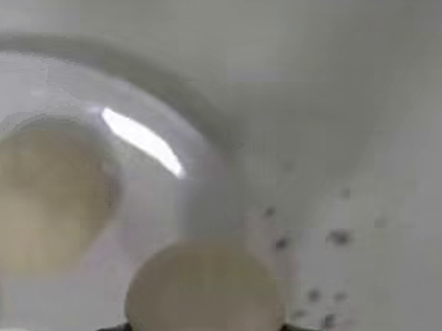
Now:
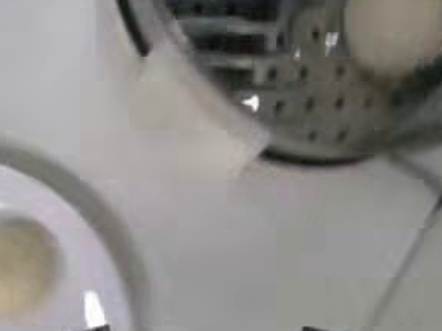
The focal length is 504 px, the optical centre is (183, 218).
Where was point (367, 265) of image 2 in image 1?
[416, 119]
